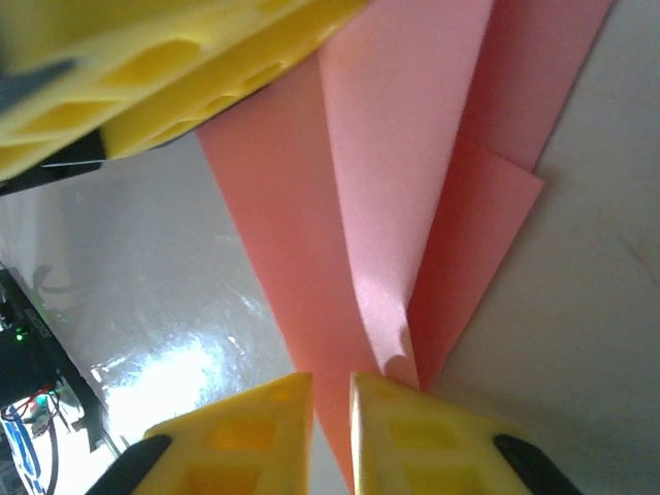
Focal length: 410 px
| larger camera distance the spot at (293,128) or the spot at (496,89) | spot at (293,128) |
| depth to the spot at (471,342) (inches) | 3.2 |
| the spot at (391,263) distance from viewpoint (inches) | 3.4 |
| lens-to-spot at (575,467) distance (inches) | 2.9 |
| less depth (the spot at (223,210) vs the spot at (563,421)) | spot at (563,421) |
